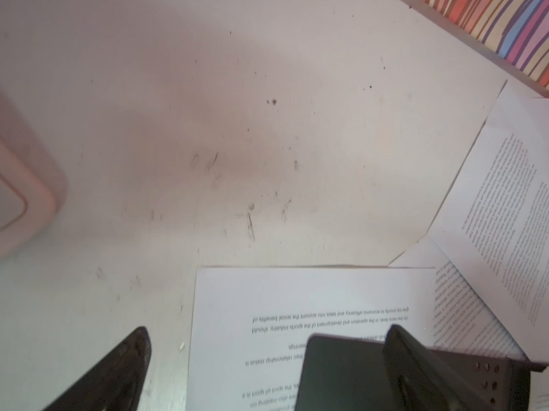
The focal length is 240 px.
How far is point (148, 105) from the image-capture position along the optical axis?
13.9 centimetres

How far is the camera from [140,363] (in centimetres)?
8.7

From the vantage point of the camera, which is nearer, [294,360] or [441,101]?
[294,360]

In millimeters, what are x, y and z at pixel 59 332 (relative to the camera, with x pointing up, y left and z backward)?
(-60, 109, -119)

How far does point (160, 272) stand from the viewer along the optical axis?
0.139m

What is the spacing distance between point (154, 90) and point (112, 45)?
1.18 inches

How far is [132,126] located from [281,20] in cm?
12.7

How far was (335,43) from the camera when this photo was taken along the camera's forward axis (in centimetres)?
19.6

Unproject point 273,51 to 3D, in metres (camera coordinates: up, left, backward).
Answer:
(0.102, 0.001, -0.173)

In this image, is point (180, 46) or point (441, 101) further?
point (441, 101)

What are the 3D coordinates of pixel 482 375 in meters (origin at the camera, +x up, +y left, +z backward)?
(-0.158, -0.205, -0.251)

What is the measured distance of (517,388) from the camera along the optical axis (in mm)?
266

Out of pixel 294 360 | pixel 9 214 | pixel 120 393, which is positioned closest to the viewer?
pixel 120 393

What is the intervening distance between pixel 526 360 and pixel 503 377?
0.049 meters

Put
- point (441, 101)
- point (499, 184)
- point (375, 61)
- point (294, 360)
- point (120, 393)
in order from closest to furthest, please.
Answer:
point (120, 393), point (294, 360), point (375, 61), point (441, 101), point (499, 184)

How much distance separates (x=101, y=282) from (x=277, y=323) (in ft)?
0.356

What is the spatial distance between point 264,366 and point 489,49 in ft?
1.363

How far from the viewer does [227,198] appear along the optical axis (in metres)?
0.156

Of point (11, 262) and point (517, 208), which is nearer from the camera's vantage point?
point (11, 262)

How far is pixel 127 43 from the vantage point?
0.136 m

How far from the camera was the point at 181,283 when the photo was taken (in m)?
0.143

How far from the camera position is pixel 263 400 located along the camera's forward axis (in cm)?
16.1

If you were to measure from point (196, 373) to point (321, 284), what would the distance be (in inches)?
3.85
